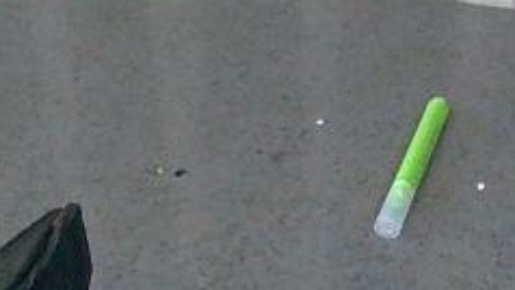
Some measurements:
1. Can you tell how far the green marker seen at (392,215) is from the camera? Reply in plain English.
Its depth is about 51 cm.
